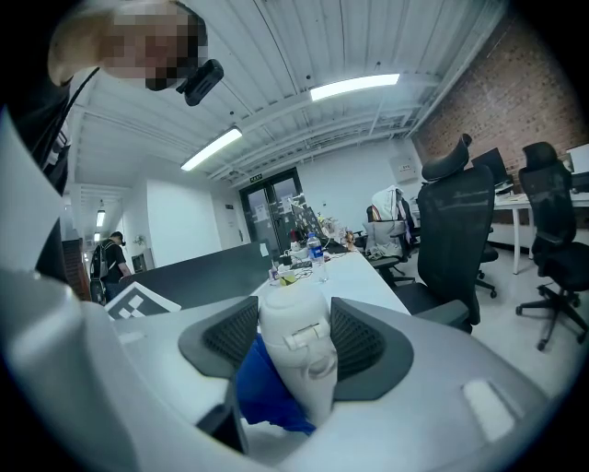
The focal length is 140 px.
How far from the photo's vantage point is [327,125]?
222.7cm

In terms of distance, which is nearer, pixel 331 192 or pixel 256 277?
pixel 256 277

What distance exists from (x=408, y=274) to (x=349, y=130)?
295.3 cm

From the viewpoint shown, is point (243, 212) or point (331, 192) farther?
point (243, 212)

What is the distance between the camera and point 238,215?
383.7 centimetres

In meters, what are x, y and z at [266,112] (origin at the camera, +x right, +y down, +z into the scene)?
(-0.407, -1.701, 1.661)

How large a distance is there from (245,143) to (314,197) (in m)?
1.957

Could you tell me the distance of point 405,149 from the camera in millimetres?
2548

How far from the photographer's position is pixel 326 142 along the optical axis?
2.847m

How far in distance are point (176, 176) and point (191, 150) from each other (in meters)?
0.575

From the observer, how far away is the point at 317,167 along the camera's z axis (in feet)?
10.758

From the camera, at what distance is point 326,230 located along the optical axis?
2137mm

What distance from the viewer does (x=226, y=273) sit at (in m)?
0.522

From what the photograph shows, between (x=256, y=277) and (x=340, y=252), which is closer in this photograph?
(x=256, y=277)

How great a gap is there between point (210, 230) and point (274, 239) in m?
1.713

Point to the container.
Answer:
[297,360]

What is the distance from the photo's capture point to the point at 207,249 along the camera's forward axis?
8.373 ft

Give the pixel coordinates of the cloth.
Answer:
(261, 392)

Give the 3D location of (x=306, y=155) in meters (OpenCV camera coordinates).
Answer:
(0.264, -1.718, 2.982)
